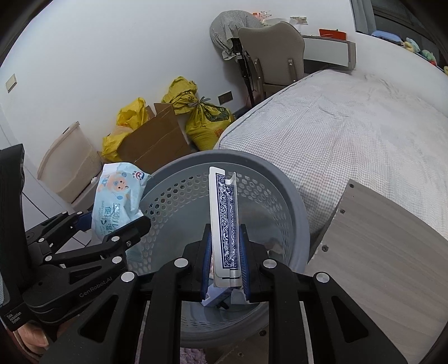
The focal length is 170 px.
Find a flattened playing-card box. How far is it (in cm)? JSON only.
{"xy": [224, 224], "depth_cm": 12.2}
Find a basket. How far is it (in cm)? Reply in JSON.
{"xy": [174, 202], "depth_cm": 30.6}
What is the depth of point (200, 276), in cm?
7.2
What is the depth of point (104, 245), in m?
0.099
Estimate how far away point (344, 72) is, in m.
0.767
